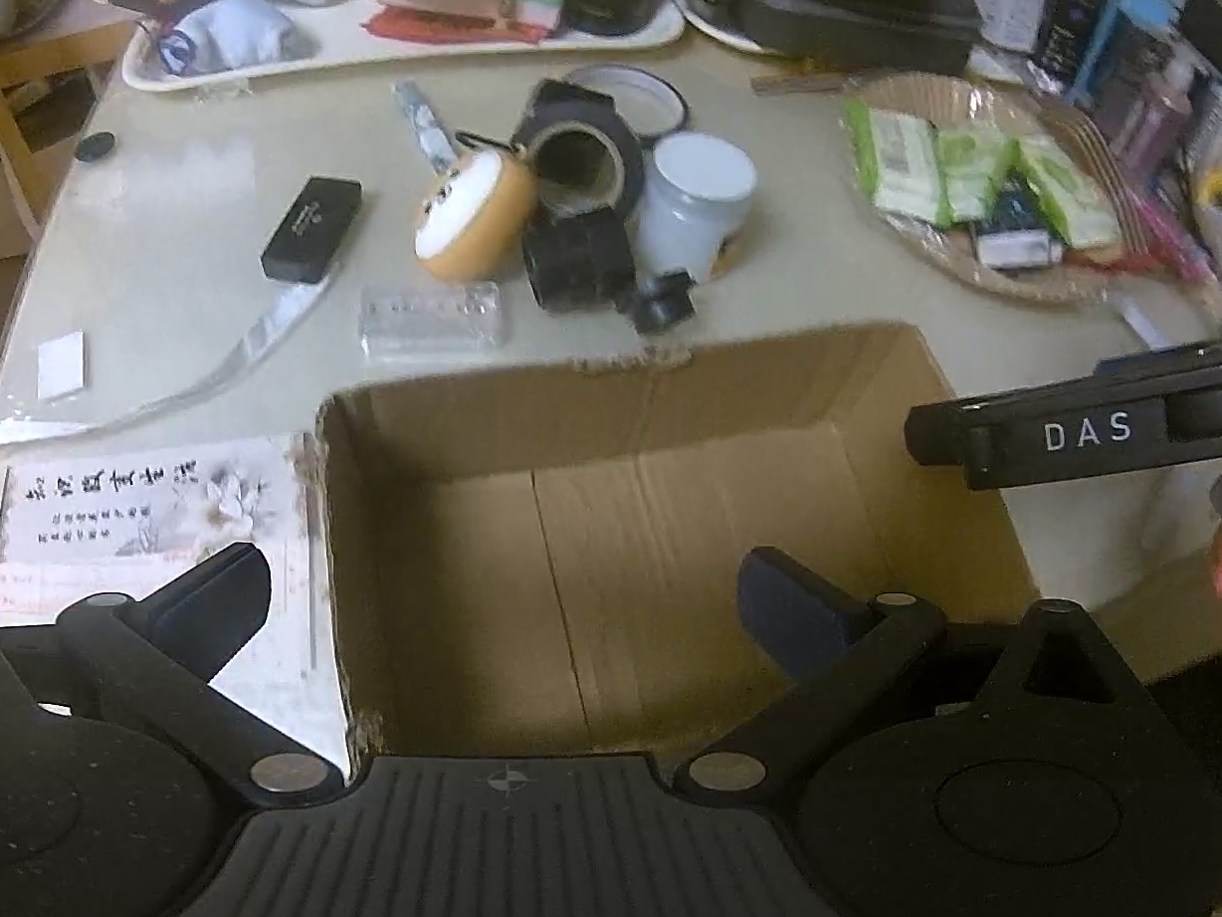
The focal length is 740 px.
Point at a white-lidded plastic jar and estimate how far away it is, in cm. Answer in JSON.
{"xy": [698, 198], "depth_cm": 32.8}
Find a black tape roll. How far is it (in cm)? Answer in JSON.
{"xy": [587, 158], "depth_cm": 38.0}
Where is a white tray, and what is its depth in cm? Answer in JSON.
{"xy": [332, 28], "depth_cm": 50.9}
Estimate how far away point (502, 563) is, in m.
0.283
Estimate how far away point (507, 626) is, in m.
0.269
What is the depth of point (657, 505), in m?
0.300
